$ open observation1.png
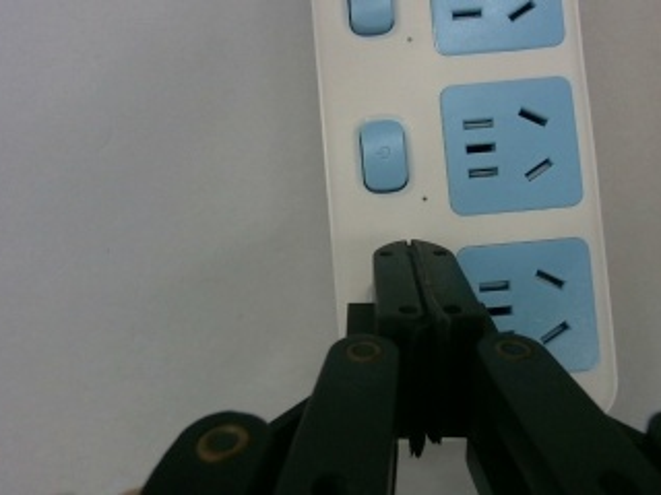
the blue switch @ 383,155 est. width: 11 mm
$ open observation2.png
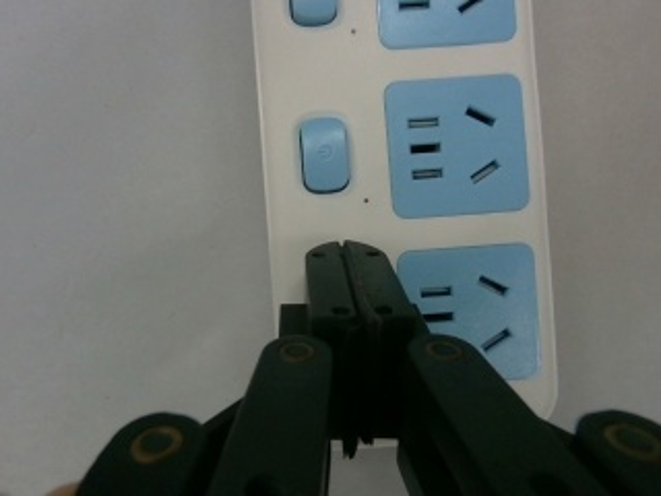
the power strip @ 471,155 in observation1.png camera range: 117 mm
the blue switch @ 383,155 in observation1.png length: 18 mm
